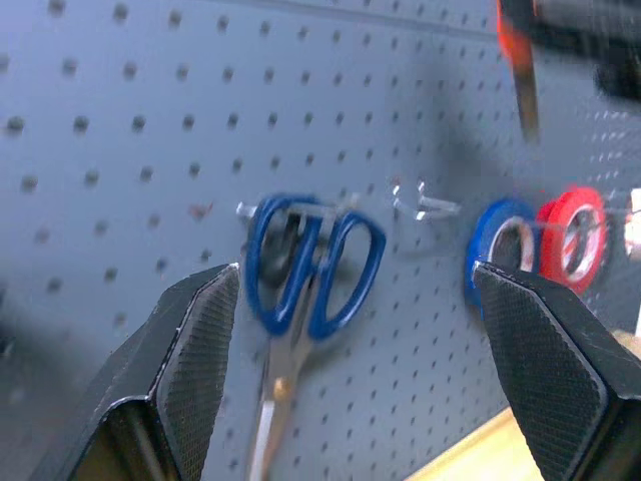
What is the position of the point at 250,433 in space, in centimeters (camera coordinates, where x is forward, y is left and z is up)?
(26.6, 4.6, -12.9)

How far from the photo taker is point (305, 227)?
22.0cm

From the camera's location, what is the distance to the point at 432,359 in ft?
1.186

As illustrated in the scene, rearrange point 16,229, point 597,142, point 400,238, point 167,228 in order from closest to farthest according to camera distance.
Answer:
point 16,229, point 167,228, point 400,238, point 597,142

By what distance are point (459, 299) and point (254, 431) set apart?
0.213 meters

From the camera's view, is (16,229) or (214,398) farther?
(16,229)

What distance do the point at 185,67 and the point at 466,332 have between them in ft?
1.086

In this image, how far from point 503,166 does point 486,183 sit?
0.093ft

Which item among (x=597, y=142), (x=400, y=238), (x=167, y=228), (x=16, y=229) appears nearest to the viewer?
(x=16, y=229)

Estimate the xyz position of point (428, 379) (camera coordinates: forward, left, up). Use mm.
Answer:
(366, -102, -127)

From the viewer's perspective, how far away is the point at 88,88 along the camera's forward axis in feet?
0.583

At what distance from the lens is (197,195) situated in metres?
0.213

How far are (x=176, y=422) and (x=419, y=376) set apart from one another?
327 mm

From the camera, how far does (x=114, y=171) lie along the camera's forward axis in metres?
0.190

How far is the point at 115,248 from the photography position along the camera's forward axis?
19.7 centimetres

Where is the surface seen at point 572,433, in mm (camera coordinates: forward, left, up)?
(65, -42, -32)

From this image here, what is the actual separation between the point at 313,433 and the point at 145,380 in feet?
0.893

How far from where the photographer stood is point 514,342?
0.282 feet

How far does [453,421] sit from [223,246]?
1.047 ft

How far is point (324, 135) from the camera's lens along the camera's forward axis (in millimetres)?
250

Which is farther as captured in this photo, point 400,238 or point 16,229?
point 400,238

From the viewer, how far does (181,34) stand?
0.193 metres

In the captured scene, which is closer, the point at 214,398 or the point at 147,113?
the point at 214,398
